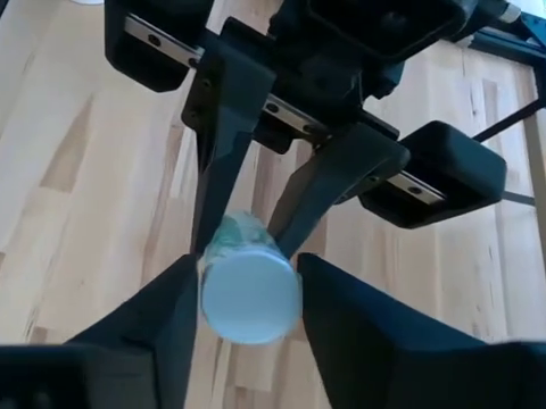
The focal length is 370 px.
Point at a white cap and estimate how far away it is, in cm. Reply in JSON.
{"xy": [246, 298], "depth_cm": 9.6}
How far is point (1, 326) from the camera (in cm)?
31.4
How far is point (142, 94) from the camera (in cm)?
41.1
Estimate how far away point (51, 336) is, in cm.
32.0
